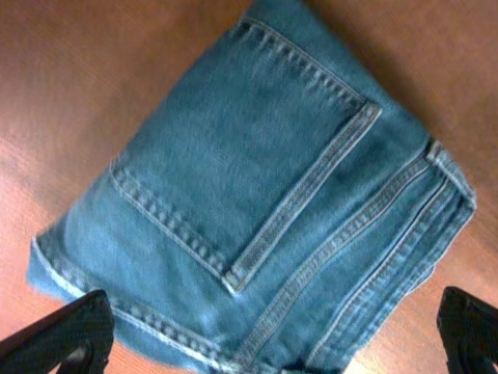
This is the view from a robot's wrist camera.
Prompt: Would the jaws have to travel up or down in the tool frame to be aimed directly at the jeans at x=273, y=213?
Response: Down.

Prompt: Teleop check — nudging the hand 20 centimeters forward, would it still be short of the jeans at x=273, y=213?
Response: Nope.

